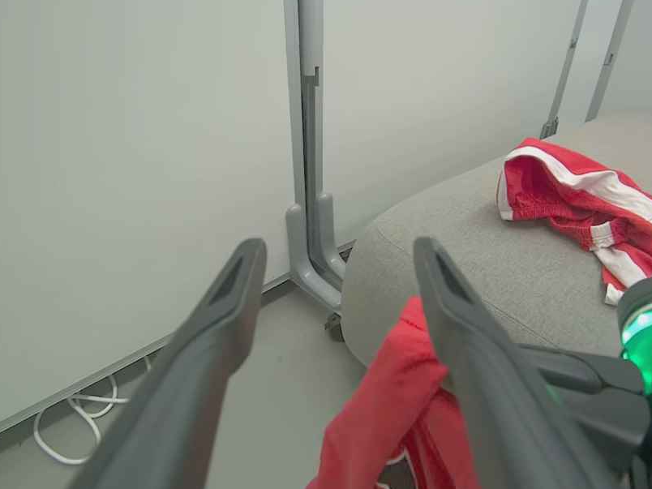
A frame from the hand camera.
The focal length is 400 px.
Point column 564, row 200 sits 46 centimetres from the camera.
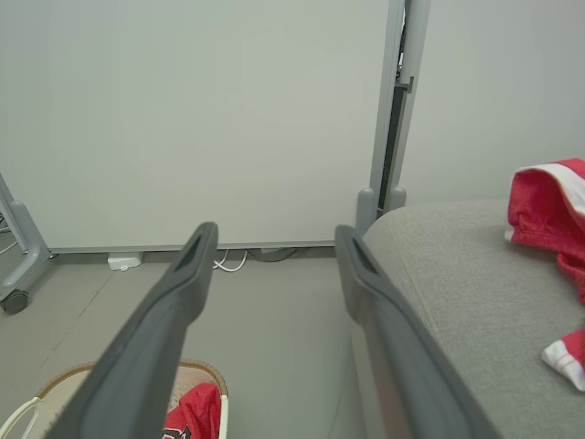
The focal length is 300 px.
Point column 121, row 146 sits 68 centimetres from the camera.
